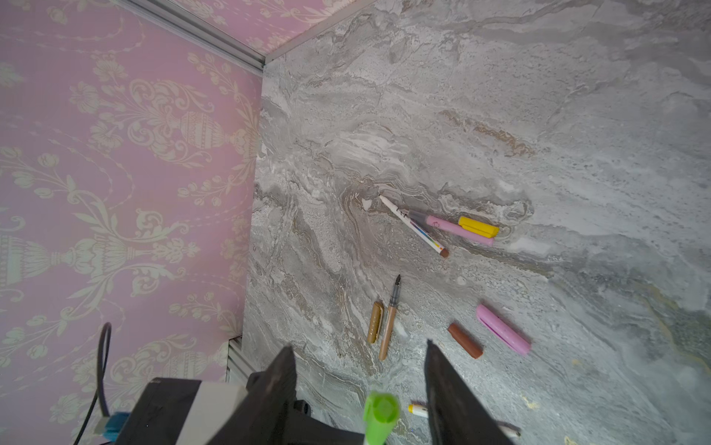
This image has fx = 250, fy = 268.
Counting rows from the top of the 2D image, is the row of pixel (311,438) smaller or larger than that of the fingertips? Larger
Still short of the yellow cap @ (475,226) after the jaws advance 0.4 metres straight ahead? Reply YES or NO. NO
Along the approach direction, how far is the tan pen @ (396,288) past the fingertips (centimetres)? Approx. 21.3 centimetres
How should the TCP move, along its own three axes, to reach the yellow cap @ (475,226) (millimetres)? Right 139 millimetres, down 52 millimetres, forward 191 millimetres
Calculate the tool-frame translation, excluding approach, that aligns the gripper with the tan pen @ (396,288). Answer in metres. Right 0.059 metres, down 0.157 metres
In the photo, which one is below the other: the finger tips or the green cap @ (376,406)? The green cap @ (376,406)
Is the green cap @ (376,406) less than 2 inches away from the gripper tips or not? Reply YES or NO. YES
